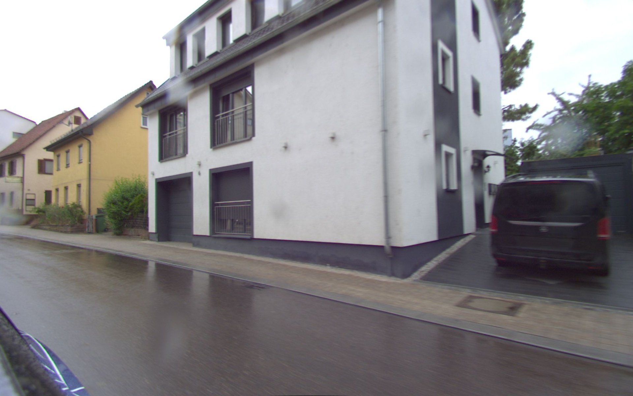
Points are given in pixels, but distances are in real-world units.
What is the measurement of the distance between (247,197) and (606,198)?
8.35 metres

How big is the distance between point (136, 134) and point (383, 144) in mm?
20531

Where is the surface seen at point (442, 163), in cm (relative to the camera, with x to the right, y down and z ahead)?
(330, -80, 828)

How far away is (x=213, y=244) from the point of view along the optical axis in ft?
36.0

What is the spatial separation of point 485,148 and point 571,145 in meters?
8.00

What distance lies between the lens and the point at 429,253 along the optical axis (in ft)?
24.9

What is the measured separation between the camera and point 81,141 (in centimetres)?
2068

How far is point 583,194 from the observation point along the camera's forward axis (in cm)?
551

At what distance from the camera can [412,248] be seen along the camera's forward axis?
6.78 m

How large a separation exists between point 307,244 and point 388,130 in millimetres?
3297

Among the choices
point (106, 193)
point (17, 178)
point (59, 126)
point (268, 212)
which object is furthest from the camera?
point (59, 126)

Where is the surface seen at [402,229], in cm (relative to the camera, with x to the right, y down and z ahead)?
(180, 63, 654)

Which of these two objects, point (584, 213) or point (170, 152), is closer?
point (584, 213)

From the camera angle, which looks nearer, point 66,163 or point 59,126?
point 66,163

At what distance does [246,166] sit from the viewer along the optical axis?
32.2 ft

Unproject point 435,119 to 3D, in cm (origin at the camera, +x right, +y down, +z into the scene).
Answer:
(305, -186, 811)

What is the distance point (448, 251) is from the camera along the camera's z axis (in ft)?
27.4

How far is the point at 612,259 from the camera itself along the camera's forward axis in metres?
5.33

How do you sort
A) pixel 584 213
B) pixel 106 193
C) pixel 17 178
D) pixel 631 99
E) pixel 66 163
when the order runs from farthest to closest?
pixel 17 178
pixel 66 163
pixel 106 193
pixel 631 99
pixel 584 213

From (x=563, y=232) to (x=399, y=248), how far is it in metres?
2.80

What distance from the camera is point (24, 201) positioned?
2719 centimetres

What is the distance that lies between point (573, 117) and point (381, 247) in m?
16.2

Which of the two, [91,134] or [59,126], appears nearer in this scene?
[91,134]
